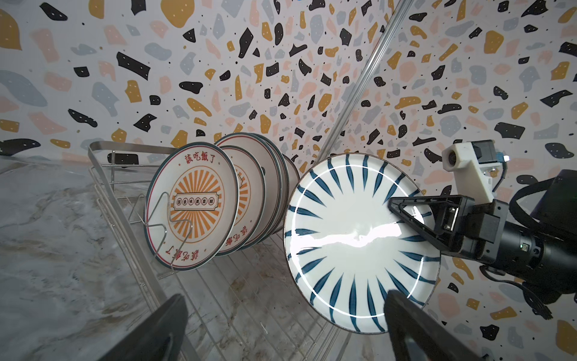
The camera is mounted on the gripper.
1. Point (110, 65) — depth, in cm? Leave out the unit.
37.7
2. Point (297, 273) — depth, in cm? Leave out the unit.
26.0
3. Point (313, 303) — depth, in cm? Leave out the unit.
24.9
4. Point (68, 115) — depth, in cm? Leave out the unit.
38.1
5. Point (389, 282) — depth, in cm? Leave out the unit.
26.2
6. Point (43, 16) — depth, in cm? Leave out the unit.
30.8
